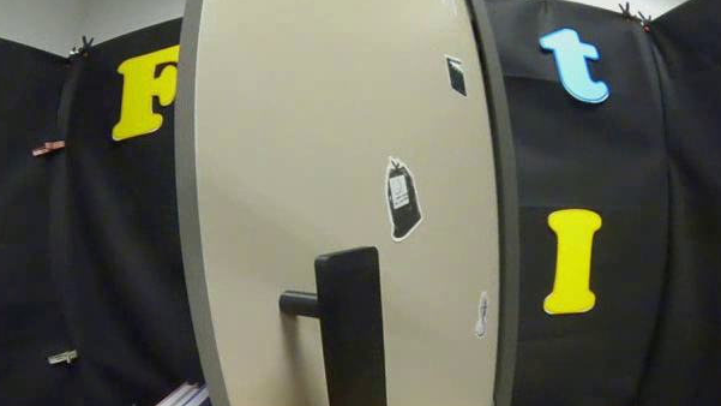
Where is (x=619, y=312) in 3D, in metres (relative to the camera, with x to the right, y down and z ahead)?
(0.665, 0.288, 0.809)

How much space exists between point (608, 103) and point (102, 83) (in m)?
1.42

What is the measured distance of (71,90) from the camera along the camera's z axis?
977mm

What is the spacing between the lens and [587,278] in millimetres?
828

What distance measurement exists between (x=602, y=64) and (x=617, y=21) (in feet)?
0.72

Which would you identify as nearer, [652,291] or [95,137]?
[652,291]

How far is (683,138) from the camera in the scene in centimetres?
76.3

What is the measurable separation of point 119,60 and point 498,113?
44.71 inches

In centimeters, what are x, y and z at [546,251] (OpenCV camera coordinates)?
(43.7, 11.6, 84.6)

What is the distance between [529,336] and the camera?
836 millimetres

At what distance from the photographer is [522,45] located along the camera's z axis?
2.873ft

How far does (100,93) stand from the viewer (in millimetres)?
968

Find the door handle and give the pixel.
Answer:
(350, 362)

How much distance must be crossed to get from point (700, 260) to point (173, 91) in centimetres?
145.5

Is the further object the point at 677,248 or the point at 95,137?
the point at 95,137

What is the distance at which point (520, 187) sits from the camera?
2.830 feet

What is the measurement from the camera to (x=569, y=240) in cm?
84.0
